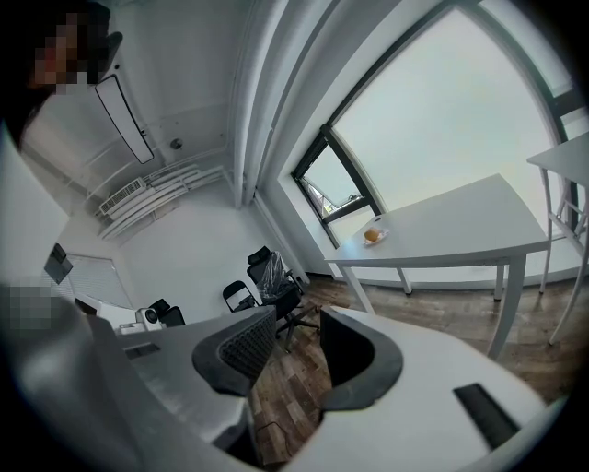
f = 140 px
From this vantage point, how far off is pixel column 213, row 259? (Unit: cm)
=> 231.7 cm
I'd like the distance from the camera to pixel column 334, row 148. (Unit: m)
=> 1.280 m
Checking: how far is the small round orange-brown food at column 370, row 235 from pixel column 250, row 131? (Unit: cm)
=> 143.9 cm
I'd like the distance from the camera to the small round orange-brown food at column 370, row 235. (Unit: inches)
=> 24.2 in
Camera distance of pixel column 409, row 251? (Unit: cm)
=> 38.6 cm
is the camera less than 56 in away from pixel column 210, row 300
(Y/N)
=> N
